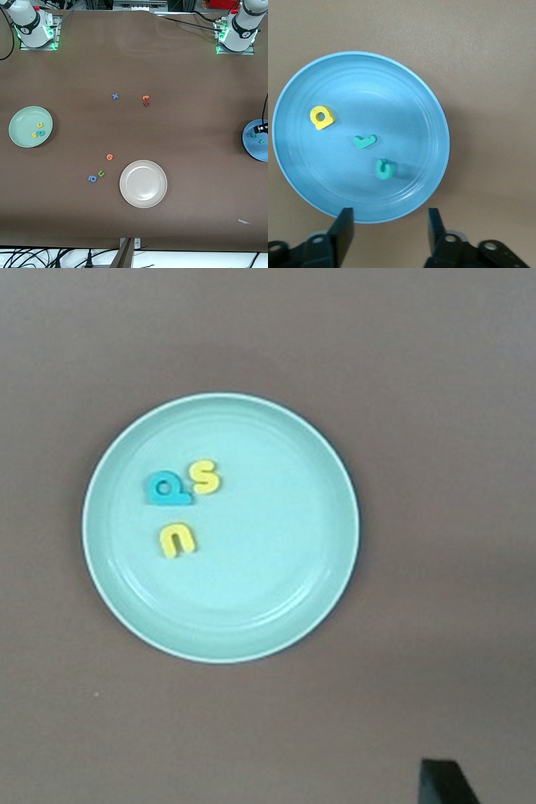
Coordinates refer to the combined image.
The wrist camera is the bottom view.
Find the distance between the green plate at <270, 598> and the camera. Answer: 0.566 m or so.
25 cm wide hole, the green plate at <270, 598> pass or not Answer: yes
